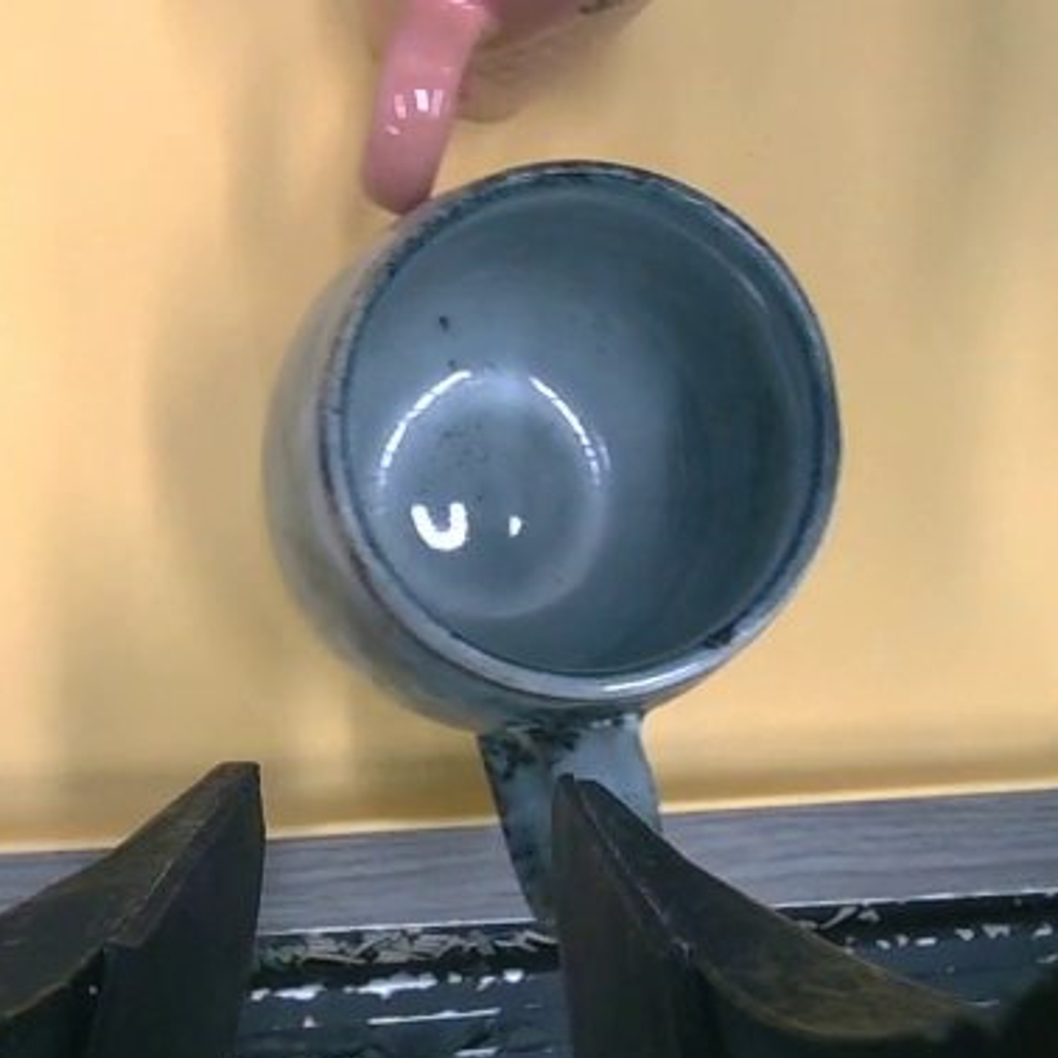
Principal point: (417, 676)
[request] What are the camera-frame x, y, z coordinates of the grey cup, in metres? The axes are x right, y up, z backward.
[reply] (0.031, 0.058, -0.240)
